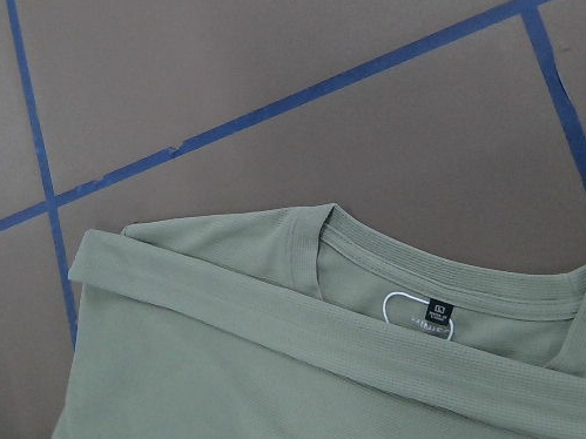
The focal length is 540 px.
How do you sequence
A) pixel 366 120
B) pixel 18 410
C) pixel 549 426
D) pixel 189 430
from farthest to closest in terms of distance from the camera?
1. pixel 18 410
2. pixel 189 430
3. pixel 366 120
4. pixel 549 426

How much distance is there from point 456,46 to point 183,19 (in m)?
0.21

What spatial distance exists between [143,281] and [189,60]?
172mm

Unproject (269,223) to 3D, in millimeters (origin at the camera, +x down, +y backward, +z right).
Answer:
(3, -384, -17)

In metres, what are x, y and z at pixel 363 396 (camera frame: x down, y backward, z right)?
(0.114, -0.349, 0.045)

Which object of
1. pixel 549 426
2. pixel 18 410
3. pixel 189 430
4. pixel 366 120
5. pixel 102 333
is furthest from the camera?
pixel 18 410

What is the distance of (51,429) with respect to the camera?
44.3cm

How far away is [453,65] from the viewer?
34.5cm

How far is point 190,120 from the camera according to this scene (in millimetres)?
414

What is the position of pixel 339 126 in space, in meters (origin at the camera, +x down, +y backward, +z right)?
(-0.064, -0.370, 0.032)

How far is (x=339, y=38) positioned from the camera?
0.38m

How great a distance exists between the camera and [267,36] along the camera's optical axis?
39.6 cm

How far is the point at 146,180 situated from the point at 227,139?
0.08 metres

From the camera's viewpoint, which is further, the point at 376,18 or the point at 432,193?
the point at 376,18

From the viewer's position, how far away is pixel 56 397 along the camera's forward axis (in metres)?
0.44

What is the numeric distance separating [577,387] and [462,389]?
0.06 metres

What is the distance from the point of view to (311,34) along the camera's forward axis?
38.3 centimetres

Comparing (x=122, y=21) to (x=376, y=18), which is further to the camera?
(x=122, y=21)

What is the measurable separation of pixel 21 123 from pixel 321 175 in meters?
0.28

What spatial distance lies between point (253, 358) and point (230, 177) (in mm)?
130

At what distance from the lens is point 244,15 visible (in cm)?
40.4

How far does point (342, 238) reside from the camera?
0.36 m

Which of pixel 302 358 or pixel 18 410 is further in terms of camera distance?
pixel 18 410
